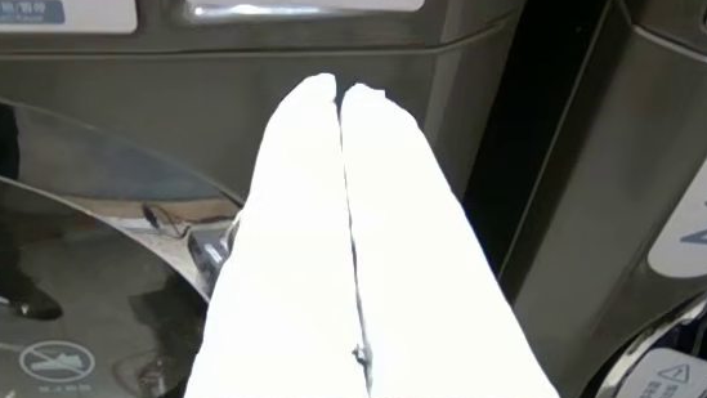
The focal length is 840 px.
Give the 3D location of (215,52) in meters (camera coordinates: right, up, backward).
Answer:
(-0.061, 0.064, -0.362)

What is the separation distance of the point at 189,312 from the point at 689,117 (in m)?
0.312

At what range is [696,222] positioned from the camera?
18.44 inches

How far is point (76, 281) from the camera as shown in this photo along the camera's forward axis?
0.518m

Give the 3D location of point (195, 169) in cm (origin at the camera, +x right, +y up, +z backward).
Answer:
(-8.1, 1.5, -42.1)

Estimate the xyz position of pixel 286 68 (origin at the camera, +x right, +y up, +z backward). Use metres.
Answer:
(-0.031, 0.058, -0.376)

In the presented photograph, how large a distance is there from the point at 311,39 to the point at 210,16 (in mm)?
45

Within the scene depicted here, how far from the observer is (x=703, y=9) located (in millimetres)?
377

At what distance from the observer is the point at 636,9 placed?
39.9 cm

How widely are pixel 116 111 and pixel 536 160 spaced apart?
9.90 inches

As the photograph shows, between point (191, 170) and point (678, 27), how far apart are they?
9.22 inches

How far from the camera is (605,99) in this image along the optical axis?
1.431ft

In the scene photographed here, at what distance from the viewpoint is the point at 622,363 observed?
587 millimetres

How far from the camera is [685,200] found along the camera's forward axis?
1.497 feet

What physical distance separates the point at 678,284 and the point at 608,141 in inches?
4.54

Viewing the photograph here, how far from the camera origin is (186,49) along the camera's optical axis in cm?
35.8

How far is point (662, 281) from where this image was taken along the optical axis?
51.2 centimetres
